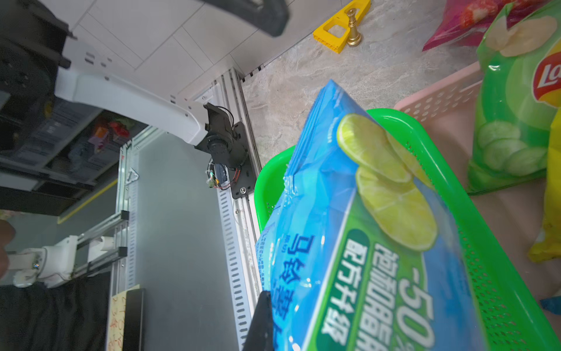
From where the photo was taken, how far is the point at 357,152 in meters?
0.09

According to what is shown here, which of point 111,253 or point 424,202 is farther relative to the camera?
point 111,253

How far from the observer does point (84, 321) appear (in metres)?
0.58

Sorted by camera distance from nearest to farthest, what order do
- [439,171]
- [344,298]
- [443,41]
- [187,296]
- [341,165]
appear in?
1. [344,298]
2. [341,165]
3. [439,171]
4. [443,41]
5. [187,296]

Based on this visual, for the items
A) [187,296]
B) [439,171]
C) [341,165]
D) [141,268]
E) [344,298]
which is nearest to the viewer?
[344,298]

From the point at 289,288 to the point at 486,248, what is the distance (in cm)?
26.3

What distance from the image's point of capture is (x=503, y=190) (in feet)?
0.93

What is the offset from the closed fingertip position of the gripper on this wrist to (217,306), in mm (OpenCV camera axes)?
(-123, 202, 345)

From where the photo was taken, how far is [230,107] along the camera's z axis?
598mm

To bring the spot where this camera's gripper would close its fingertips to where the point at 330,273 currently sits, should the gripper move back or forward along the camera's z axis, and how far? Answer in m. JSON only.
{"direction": "back", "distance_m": 0.029}

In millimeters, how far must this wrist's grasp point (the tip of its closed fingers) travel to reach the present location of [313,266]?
39

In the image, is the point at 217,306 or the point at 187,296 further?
the point at 187,296

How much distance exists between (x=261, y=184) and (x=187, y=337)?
384mm

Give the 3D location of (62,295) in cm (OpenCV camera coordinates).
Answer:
(-62.4, 30.3, 58.1)

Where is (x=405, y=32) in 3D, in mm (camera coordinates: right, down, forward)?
(284, -303, 416)

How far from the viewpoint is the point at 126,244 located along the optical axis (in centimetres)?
65.6

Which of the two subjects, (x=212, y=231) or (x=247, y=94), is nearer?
(x=212, y=231)

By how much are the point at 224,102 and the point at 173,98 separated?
0.965 feet

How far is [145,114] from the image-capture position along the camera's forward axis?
12.35 inches

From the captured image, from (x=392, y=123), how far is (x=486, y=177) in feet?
0.45

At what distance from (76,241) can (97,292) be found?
176 millimetres

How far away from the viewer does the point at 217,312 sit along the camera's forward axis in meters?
0.43

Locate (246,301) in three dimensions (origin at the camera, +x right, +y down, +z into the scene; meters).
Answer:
(-0.053, 0.226, 0.412)

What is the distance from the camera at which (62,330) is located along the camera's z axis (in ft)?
1.76

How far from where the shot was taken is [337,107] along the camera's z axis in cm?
10.0

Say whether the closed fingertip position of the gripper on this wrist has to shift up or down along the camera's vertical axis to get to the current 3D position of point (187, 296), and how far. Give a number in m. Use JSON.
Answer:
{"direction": "down", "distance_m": 0.203}

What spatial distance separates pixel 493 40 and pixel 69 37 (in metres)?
0.50
